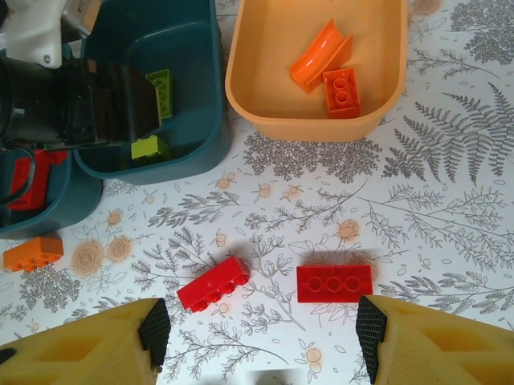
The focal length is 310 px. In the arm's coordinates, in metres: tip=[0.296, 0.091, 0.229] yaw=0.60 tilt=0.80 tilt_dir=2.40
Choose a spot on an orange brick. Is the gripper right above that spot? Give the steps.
Orange brick: pixel (341, 90)
Where the gripper would land: (312, 303)
Offset right in the image ≈ 0.046 m
Offset up in the image ≈ 0.206 m
Image right, in the arm's axes = (cos(yaw), sin(yaw)) = (cos(0.60), sin(0.60)) = (0.825, 0.565)
Image up, in the arm's axes = (-sin(yaw), cos(yaw)) = (-0.565, 0.825)
Move = offset right × image right + offset up × image up = 0.046 × (0.825, 0.565) + 0.206 × (-0.565, 0.825) = (-0.078, 0.196) m
Target = tip + move = (0.296, 0.091) + (-0.078, 0.196) = (0.218, 0.287) m
Distance to move = √((-0.078)² + 0.196²) = 0.211 m
Lined up (within 0.02 m)? 0.211 ≥ 0.02, so no
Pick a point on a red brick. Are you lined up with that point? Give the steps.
Red brick: pixel (38, 188)
Where the gripper would land: (312, 303)
Offset right in the image ≈ -0.319 m
Offset up in the image ≈ 0.136 m
Image right, in the arm's axes = (cos(yaw), sin(yaw)) = (cos(0.60), sin(0.60)) = (0.825, 0.565)
Image up, in the arm's axes = (-sin(yaw), cos(yaw)) = (-0.565, 0.825)
Move = offset right × image right + offset up × image up = -0.319 × (0.825, 0.565) + 0.136 × (-0.565, 0.825) = (-0.340, -0.068) m
Target = tip + move = (0.296, 0.091) + (-0.340, -0.068) = (-0.044, 0.023) m
Distance to move = √((-0.340)² + (-0.068)²) = 0.347 m
Lined up (within 0.02 m)? 0.347 ≥ 0.02, so no
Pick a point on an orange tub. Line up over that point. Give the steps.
Orange tub: pixel (242, 89)
Where the gripper would land: (312, 303)
Offset right in the image ≈ -0.055 m
Offset up in the image ≈ 0.213 m
Image right, in the arm's axes = (cos(yaw), sin(yaw)) = (cos(0.60), sin(0.60)) = (0.825, 0.565)
Image up, in the arm's axes = (-sin(yaw), cos(yaw)) = (-0.565, 0.825)
Move = offset right × image right + offset up × image up = -0.055 × (0.825, 0.565) + 0.213 × (-0.565, 0.825) = (-0.166, 0.145) m
Target = tip + move = (0.296, 0.091) + (-0.166, 0.145) = (0.130, 0.236) m
Distance to move = √((-0.166)² + 0.145²) = 0.220 m
Lined up already (within 0.02 m)? 0.220 ≥ 0.02, so no
